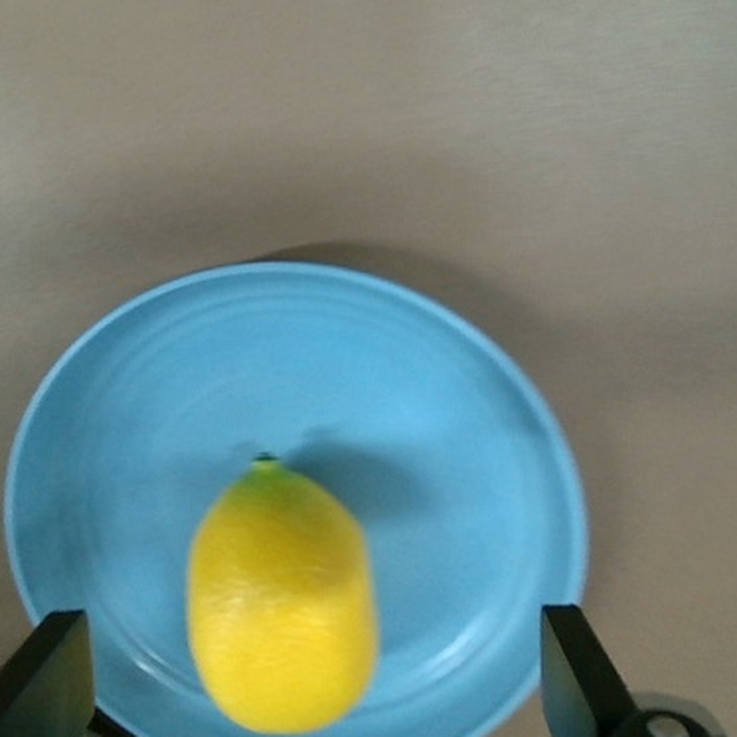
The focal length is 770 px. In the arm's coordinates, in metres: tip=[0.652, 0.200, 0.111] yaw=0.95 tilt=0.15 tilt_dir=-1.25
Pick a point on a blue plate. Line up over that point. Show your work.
Blue plate: pixel (334, 370)
Where the gripper would land: (361, 435)
Error right in the picture ≈ -0.008 m
Error up in the picture ≈ 0.024 m
Picture right, in the arm's axes = (cos(yaw), sin(yaw)) = (cos(0.95), sin(0.95)) = (0.582, 0.813)
Picture up, in the arm's axes = (-sin(yaw), cos(yaw)) = (-0.813, 0.582)
Move = error right × picture right + error up × picture up = -0.008 × (0.582, 0.813) + 0.024 × (-0.813, 0.582) = (-0.024, 0.007) m
Target = tip + move = (0.652, 0.200) + (-0.024, 0.007) = (0.628, 0.207) m
Length of the move = √((-0.024)² + 0.007²) = 0.025 m
Already lined up (within 0.02 m)? 0.025 ≥ 0.02, so no
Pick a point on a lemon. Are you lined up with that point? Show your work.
Lemon: pixel (281, 607)
Where the gripper would land: (361, 435)
Error right in the picture ≈ -0.018 m
Error up in the picture ≈ -0.031 m
Picture right, in the arm's axes = (cos(yaw), sin(yaw)) = (cos(0.95), sin(0.95)) = (0.582, 0.813)
Picture up, in the arm's axes = (-sin(yaw), cos(yaw)) = (-0.813, 0.582)
Move = error right × picture right + error up × picture up = -0.018 × (0.582, 0.813) + (-0.031) × (-0.813, 0.582) = (0.015, -0.033) m
Target = tip + move = (0.652, 0.200) + (0.015, -0.033) = (0.667, 0.167) m
Length of the move = √(0.015² + (-0.033)²) = 0.036 m
Lined up (within 0.02 m)? 0.036 ≥ 0.02, so no
